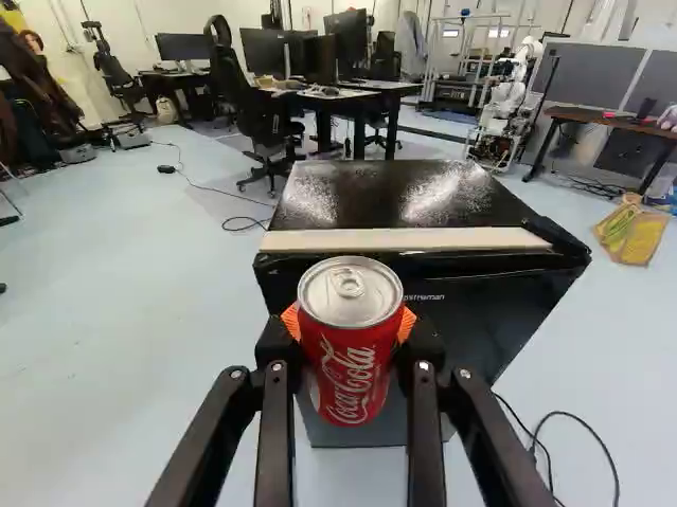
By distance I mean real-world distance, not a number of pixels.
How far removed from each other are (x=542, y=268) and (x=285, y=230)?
0.388m

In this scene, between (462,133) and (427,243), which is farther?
(462,133)

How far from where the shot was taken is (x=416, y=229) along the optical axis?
0.399 m

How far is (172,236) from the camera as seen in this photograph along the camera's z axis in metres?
1.832

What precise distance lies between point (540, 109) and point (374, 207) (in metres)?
3.374

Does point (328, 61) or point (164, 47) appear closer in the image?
point (328, 61)

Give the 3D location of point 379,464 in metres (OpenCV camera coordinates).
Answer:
(0.132, 0.676, 0.764)

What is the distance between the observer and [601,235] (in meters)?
1.753

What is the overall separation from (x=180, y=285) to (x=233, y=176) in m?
1.632

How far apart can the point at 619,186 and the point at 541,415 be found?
2997 millimetres

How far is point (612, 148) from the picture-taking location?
7.849ft

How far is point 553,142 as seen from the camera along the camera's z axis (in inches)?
107.52

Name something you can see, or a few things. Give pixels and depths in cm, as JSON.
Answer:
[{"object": "fridge", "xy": [465, 328], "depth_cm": 42.4}, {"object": "upright red drink can", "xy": [353, 370], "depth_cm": 13.0}]

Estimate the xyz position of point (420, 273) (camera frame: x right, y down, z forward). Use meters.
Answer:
(0.118, 0.030, 0.358)

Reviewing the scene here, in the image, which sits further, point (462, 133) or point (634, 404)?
point (462, 133)

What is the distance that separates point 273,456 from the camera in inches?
3.39

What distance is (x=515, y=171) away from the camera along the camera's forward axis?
284.9cm

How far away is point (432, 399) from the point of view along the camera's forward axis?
0.106 meters
